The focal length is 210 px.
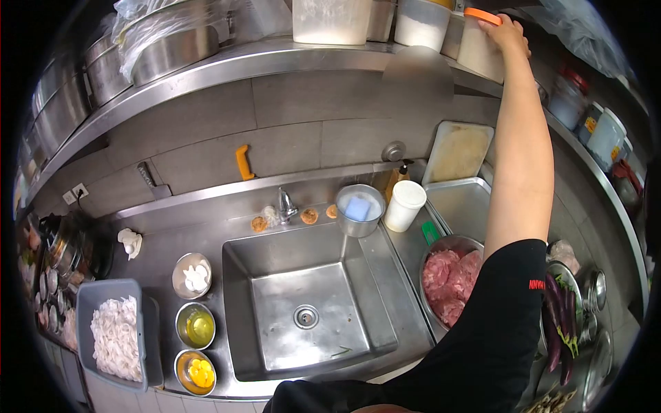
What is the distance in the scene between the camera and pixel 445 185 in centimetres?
93.5

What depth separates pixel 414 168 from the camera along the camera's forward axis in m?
0.90

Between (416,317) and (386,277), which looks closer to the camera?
(416,317)

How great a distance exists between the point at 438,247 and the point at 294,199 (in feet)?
1.88

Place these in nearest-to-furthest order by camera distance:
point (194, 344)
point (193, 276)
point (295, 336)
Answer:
point (194, 344)
point (193, 276)
point (295, 336)

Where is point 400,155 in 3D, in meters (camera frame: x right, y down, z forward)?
(0.257, -0.221, 0.835)

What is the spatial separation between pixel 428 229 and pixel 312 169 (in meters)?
0.50

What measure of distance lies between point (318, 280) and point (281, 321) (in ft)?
0.94

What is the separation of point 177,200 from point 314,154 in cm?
56.7

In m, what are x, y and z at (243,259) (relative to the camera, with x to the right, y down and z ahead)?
(-0.426, 0.228, 0.862)

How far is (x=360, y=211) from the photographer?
0.75 m

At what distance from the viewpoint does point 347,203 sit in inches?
30.28

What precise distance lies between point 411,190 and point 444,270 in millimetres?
288

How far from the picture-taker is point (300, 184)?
2.696ft

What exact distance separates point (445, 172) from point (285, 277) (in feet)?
3.25

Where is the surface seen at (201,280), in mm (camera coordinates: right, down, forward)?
(-475, 247, 591)

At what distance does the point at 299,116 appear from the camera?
0.59m

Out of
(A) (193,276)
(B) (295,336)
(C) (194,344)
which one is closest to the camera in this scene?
(C) (194,344)

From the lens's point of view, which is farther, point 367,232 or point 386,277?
point 367,232

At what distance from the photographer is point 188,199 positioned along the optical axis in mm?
655

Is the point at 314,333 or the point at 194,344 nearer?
the point at 194,344

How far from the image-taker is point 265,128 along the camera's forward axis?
580mm

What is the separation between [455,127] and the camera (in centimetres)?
74.7
